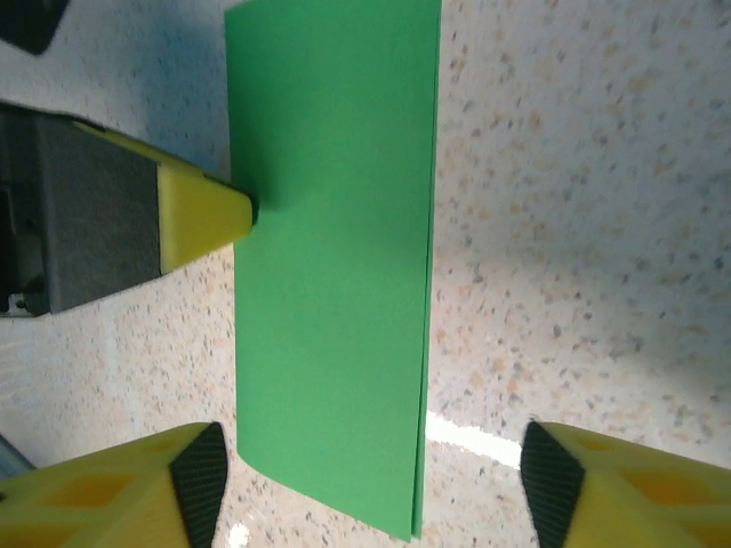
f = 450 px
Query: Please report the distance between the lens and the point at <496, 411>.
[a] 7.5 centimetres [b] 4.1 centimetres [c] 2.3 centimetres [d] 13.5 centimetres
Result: d
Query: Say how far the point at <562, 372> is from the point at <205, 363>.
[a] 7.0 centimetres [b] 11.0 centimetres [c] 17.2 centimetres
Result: c
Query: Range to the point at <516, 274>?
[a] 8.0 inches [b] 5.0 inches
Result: b
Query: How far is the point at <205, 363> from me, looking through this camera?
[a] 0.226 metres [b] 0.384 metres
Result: a
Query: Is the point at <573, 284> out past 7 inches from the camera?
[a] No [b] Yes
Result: a
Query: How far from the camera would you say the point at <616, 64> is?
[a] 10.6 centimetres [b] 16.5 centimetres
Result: a
